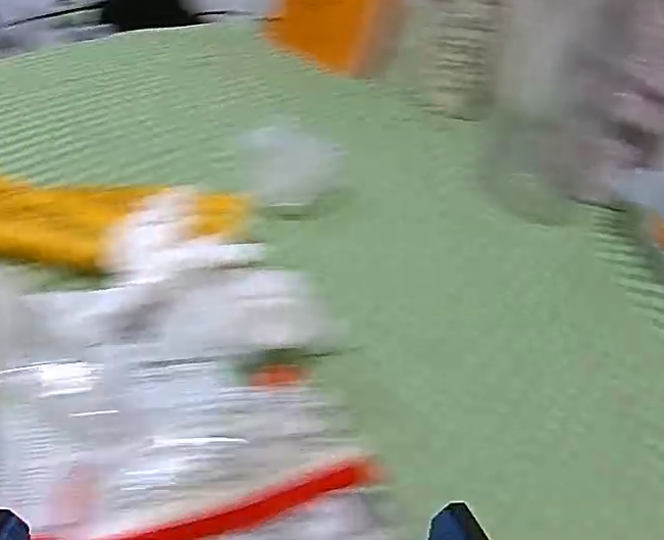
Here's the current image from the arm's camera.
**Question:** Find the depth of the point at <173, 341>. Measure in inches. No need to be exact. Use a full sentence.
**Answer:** Seen from the camera, the point at <173, 341> lies at a depth of 11 in.

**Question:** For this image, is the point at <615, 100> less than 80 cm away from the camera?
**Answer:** yes

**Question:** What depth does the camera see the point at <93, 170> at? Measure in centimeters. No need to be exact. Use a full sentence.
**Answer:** The point at <93, 170> is at a depth of 42 cm.

